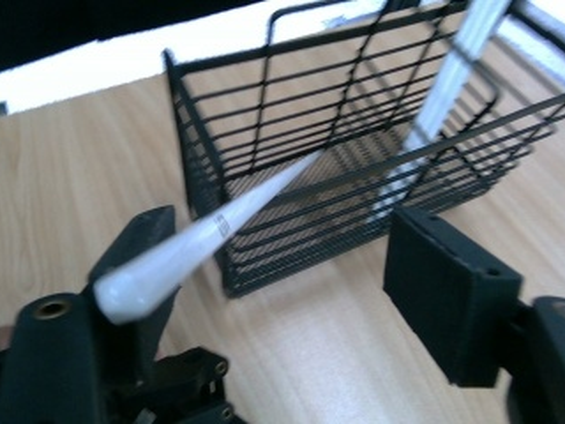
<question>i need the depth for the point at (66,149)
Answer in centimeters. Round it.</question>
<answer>30 centimeters from the camera.</answer>
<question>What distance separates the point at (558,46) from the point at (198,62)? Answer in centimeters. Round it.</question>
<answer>~19 centimeters</answer>
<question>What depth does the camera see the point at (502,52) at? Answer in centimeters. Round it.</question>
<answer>It's roughly 42 centimeters from the lens.</answer>
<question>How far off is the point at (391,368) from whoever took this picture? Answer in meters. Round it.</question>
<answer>I'd estimate 0.24 meters.</answer>
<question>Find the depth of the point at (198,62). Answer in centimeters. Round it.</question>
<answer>I'd say 17 centimeters.</answer>
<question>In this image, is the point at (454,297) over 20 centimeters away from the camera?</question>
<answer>No.</answer>
